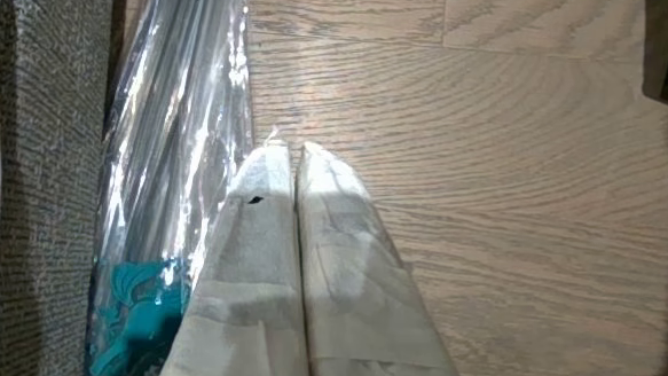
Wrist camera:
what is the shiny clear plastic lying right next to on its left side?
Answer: a grey textured surface
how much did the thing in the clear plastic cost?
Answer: can't tell from the photo
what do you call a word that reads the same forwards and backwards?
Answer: a palindrome
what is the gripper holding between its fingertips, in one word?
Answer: nothing
Compute the depth of the spot located at (48, 124) in camera coordinates.
Answer: 13.3 in
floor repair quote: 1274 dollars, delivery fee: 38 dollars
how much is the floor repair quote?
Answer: the floor repair quote is 1274 dollars.
